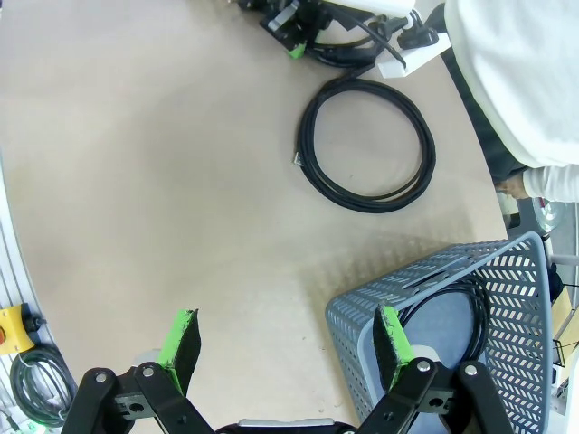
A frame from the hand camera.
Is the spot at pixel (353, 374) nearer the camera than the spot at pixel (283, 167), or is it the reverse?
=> The spot at pixel (353, 374).
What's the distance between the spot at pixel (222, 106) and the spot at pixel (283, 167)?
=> 9.6 cm.
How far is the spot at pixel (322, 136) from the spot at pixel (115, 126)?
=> 23.3 cm.
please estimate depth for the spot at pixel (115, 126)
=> 31.4 cm.
